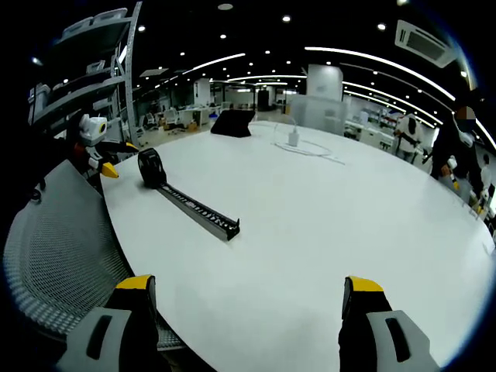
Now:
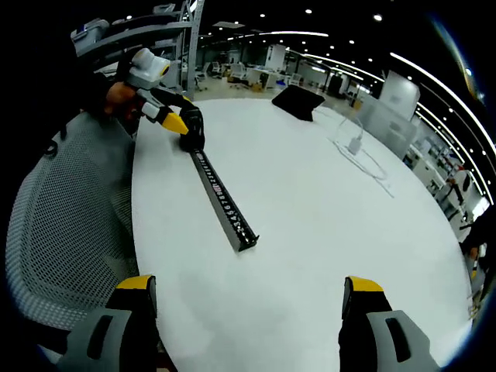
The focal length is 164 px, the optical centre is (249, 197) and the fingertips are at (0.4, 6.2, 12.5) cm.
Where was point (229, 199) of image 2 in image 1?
[204, 207]
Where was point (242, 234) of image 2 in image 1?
[225, 225]
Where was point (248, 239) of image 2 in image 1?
[231, 227]
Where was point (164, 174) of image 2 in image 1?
[139, 209]
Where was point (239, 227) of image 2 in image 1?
[220, 222]
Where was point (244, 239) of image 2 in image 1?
[228, 229]
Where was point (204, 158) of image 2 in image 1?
[170, 188]
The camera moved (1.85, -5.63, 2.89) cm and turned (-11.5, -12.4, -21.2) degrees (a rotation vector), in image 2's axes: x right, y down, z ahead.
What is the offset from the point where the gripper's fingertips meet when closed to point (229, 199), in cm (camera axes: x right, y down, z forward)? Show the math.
Match in image 1: (204, 207)
Lens distortion: small
With the camera's turn undone = (204, 207) rotated by (11.5, 12.4, 21.2) degrees = (245, 164)
Parallax in y = 164 - 199 = -35 px
Pixels from centre = 164 - 197 = -33 px
Depth = (focal length · move down - pixels from centre · move ahead) / parallax = (164 · (-5.63) - (-33) · 2.89) / (-35) = (-923.32 - (-95.37)) / (-35) = -827.95 / (-35) = 23.7 cm
Right of the camera = (x - centre x) · depth / focal length = (229 - 249) · 23.7 / 164 = -2.9 cm
Down from the camera = (y - centre y) · depth / focal length = (199 - 197) · 23.7 / 164 = 0.3 cm
Offset = (right, down, depth) - fingertips = (-2.9, 0.3, 23.7) - (0.4, 6.2, 12.5) = (-3.3, -5.9, 11.2) cm
Between the fingers? no
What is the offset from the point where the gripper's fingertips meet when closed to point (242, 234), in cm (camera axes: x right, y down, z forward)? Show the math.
Match in image 1: (225, 225)
Lens distortion: small
With the camera's turn undone = (225, 225) rotated by (11.5, 12.4, 21.2) degrees = (258, 188)
Parallax in y = 188 - 234 = -46 px
Pixels from centre = 188 - 197 = -9 px
Depth = (focal length · move down - pixels from centre · move ahead) / parallax = (164 · (-5.63) - (-9) · 2.89) / (-46) = (-923.32 - (-26.01)) / (-46) = -897.31 / (-46) = 19.5 cm
Right of the camera = (x - centre x) · depth / focal length = (242 - 249) · 19.5 / 164 = -0.8 cm
Down from the camera = (y - centre y) · depth / focal length = (234 - 197) · 19.5 / 164 = 4.4 cm
Offset = (right, down, depth) - fingertips = (-0.8, 4.4, 19.5) - (0.4, 6.2, 12.5) = (-1.2, -1.8, 7.0) cm
Between the fingers? no
